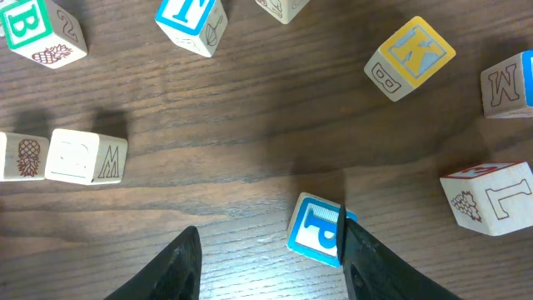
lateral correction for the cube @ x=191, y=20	left
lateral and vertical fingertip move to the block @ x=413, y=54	right by 8 cm, then up by 6 cm
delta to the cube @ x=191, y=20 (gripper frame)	left by 4 cm, then up by 7 cm, then forward by 10 cm
